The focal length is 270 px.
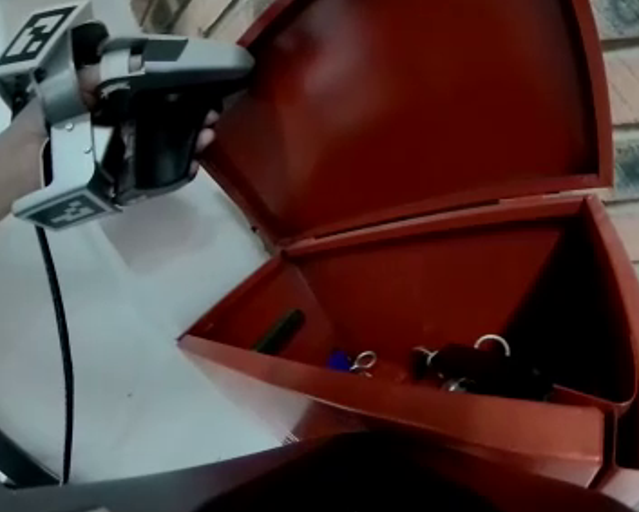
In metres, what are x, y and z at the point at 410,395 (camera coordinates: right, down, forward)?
(0.029, 0.046, 0.079)

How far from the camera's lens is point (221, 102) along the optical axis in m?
0.20

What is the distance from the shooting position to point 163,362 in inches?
17.07

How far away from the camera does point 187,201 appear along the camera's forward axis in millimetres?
374

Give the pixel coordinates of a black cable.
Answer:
(62,317)

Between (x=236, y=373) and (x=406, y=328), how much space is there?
209mm

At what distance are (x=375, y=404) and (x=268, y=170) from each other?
298 mm

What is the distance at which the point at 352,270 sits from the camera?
309 mm

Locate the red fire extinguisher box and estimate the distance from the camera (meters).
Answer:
[420,422], 0.083 meters

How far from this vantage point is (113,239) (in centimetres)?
31.6

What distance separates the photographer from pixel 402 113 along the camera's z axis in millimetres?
200

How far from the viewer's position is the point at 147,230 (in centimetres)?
34.1

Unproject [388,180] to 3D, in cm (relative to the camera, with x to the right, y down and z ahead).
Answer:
(6.0, -6.9, 23.8)

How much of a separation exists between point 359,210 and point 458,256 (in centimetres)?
10.8

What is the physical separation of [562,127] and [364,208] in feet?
0.59

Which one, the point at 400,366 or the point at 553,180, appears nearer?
the point at 553,180

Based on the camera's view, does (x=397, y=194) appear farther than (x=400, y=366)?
No

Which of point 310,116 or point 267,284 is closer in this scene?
point 310,116

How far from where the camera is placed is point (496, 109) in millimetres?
155
